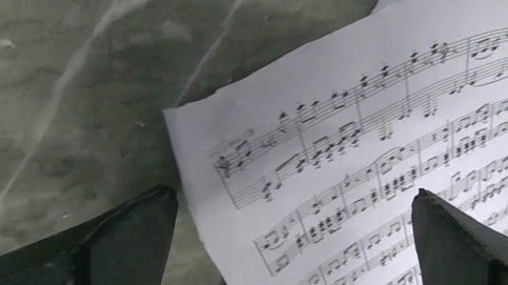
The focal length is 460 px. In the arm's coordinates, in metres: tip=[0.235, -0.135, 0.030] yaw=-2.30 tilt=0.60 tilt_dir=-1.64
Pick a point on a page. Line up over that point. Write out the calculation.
Page: pixel (462, 98)
Where the gripper would land: (269, 167)
Offset right in the picture ≈ 0.089 m
Offset up in the picture ≈ 0.010 m
Picture right, in the arm's axes = (cos(yaw), sin(yaw)) = (cos(-2.30), sin(-2.30)) = (-0.666, -0.746)
Picture up, in the arm's axes = (-sin(yaw), cos(yaw)) = (0.746, -0.666)
Move = offset right × picture right + offset up × picture up = 0.089 × (-0.666, -0.746) + 0.010 × (0.746, -0.666) = (-0.052, -0.073) m
Target = tip + move = (0.235, -0.135) + (-0.052, -0.073) = (0.183, -0.208) m
Length of the move = √((-0.052)² + (-0.073)²) = 0.090 m
Already lined up (within 0.02 m)? 0.090 ≥ 0.02, so no
